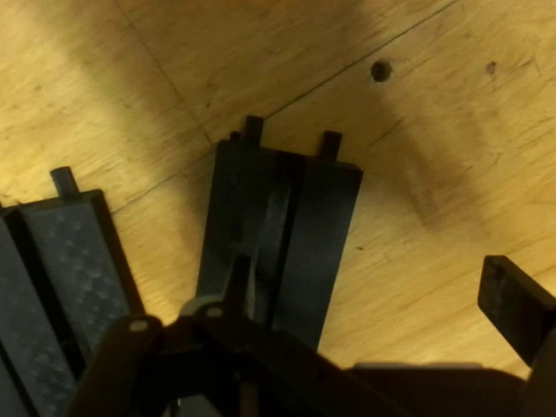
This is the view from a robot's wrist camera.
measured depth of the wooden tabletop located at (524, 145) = 0.198m
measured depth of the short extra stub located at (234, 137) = 0.190m
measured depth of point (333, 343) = 0.230m
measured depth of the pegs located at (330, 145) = 0.193m
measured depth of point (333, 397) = 0.077m
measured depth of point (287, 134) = 0.192m
